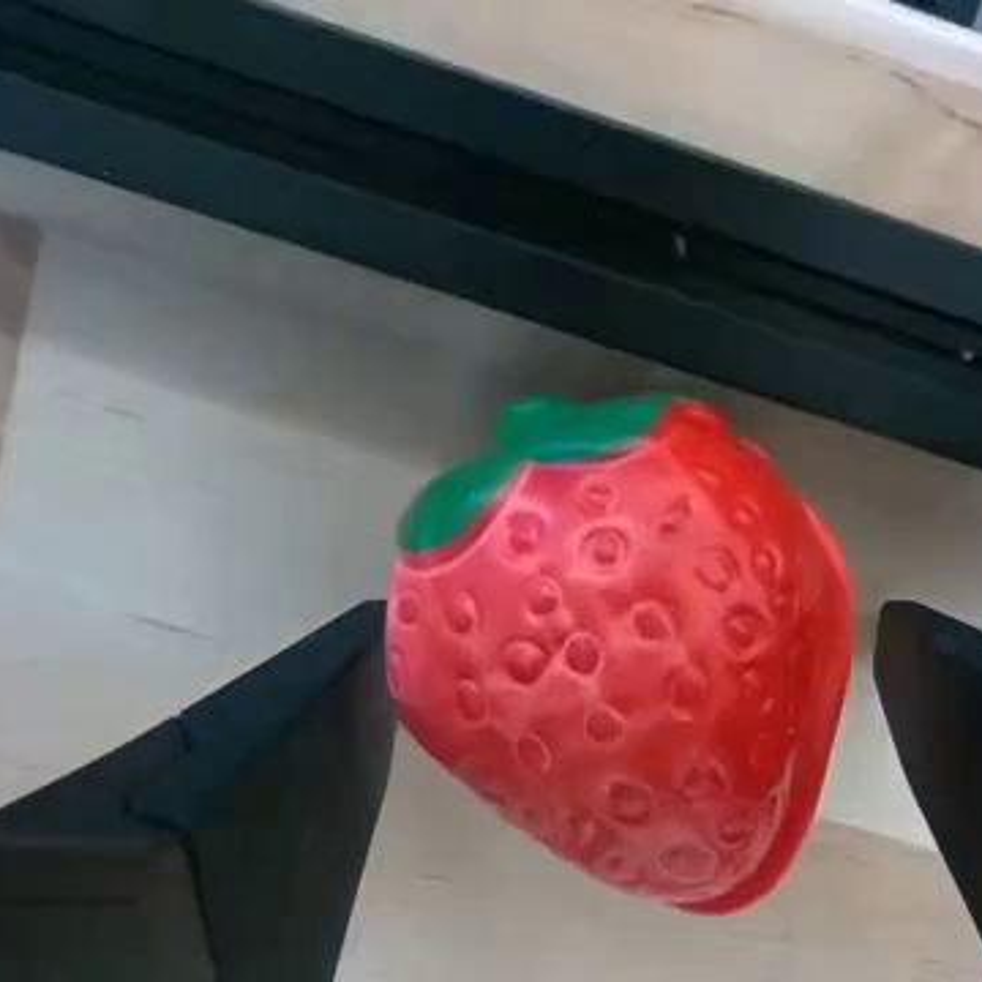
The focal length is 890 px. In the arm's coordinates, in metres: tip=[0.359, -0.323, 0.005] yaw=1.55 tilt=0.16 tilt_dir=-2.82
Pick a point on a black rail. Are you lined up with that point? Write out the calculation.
Black rail: at (857, 301)
Spot straight below the gripper: (667, 635)
Gap right in the image ≈ 0.017 m
Gap up in the image ≈ 0.040 m
Image right, in the arm's axes = (cos(yaw), sin(yaw)) = (cos(1.55), sin(1.55)) = (0.021, 1.000)
Image up, in the arm's axes = (-sin(yaw), cos(yaw)) = (-1.000, 0.021)
Move = gap right × image right + gap up × image up = 0.017 × (0.021, 1.000) + 0.040 × (-1.000, 0.021) = (-0.040, 0.018) m
New position = tip + move = (0.359, -0.323) + (-0.040, 0.018) = (0.319, -0.305) m
Distance to move = √((-0.040)² + 0.018²) = 0.044 m
Lined up (within 0.02 m)? 0.044 ≥ 0.02, so no
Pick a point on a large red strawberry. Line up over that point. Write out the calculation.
Large red strawberry: at (626, 669)
Spot straight below the gripper: (667, 635)
Gap right in the image ≈ -0.005 m
Gap up in the image ≈ 0.011 m (as if seen from straight overhead; perspective puts the point's pixel below the landing spot)
Image right, in the arm's axes = (cos(yaw), sin(yaw)) = (cos(1.55), sin(1.55)) = (0.021, 1.000)
Image up, in the arm's axes = (-sin(yaw), cos(yaw)) = (-1.000, 0.021)
Move = gap right × image right + gap up × image up = -0.005 × (0.021, 1.000) + 0.011 × (-1.000, 0.021) = (-0.011, -0.005) m
New position = tip + move = (0.359, -0.323) + (-0.011, -0.005) = (0.348, -0.328) m
Distance to move = √((-0.011)² + (-0.005)²) = 0.012 m
Lined up before the move (within 0.02 m)? 0.012 < 0.02, so yes
